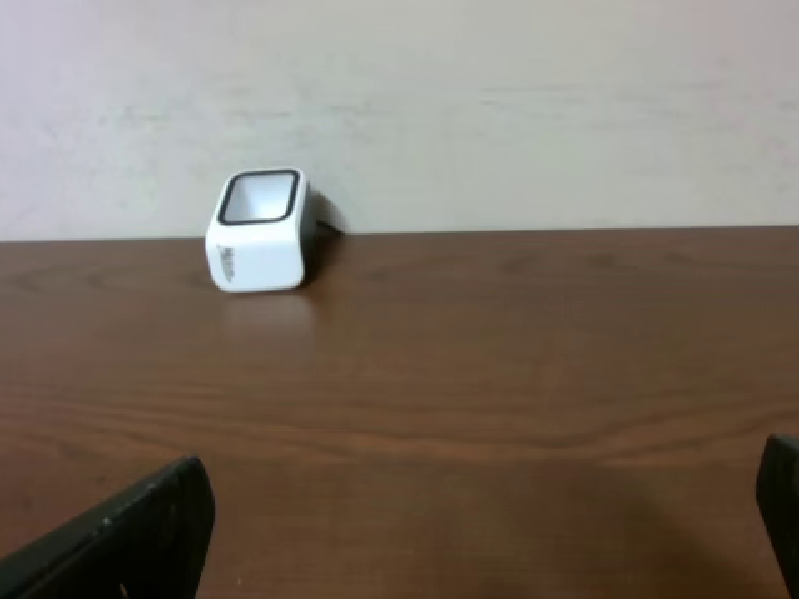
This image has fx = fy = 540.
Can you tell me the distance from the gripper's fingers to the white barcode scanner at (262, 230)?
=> The fingertips are 44.1 centimeters from the white barcode scanner at (262, 230).
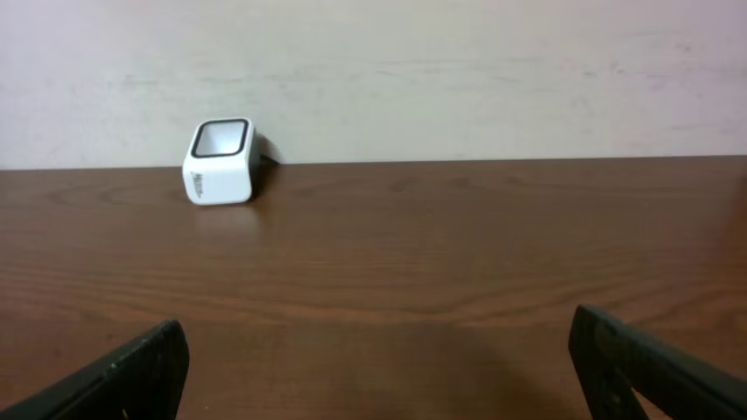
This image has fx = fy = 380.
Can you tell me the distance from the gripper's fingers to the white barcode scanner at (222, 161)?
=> The fingertips are 44.1 centimeters from the white barcode scanner at (222, 161).
